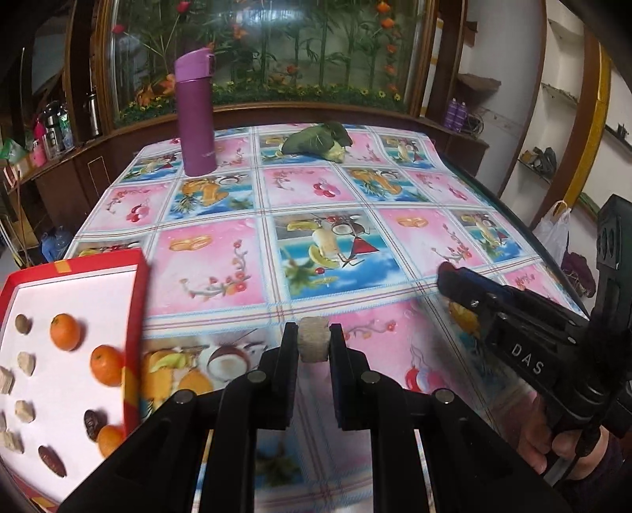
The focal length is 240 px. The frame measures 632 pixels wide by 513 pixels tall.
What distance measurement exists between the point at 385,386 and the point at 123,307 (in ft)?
0.76

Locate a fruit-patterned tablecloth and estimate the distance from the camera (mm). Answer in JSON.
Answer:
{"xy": [415, 245], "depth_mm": 286}

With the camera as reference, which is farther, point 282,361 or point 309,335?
point 309,335

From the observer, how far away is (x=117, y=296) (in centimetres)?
18.3

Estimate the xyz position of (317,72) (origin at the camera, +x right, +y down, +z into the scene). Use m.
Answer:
(0.024, -1.059, 1.013)

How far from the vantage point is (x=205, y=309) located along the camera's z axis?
0.655ft

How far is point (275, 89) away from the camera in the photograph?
1.03 meters

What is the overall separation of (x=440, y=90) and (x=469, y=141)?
0.39 m

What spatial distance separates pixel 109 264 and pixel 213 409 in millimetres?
231

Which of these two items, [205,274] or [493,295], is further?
[205,274]

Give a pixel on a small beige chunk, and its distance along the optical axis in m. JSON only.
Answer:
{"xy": [313, 341], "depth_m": 0.108}

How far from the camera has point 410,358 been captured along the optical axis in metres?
0.18

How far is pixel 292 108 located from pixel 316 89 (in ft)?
0.66

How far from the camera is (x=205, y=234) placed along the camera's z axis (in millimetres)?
266

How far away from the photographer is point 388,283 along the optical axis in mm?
240

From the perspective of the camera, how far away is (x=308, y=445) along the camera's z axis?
0.13m

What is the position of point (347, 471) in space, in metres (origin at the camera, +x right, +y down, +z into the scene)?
(0.022, 0.135, 0.118)

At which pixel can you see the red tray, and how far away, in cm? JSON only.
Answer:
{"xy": [136, 316], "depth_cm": 16.5}

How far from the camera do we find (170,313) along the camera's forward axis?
19.0 cm

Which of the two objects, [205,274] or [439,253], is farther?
[439,253]

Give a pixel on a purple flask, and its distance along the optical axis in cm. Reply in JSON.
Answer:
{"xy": [194, 115], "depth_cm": 29.8}
